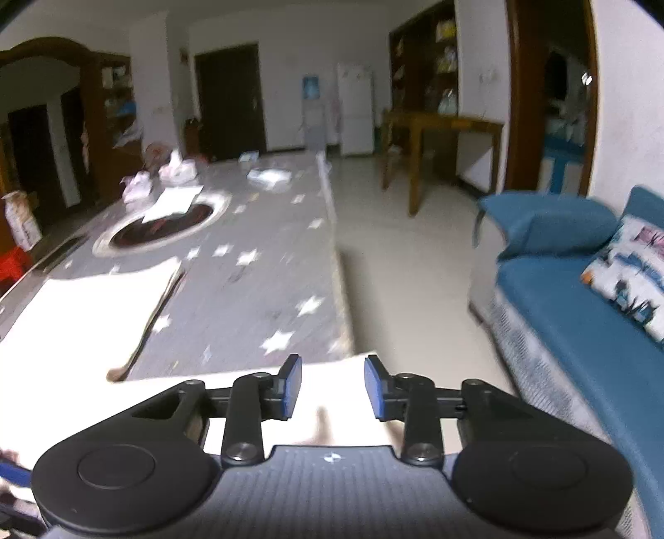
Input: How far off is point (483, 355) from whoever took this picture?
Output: 104.8 centimeters.
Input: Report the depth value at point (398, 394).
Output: 9.1 centimeters.
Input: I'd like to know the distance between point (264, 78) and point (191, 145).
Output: 151.9 centimeters.
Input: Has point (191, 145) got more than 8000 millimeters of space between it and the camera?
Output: Nope.
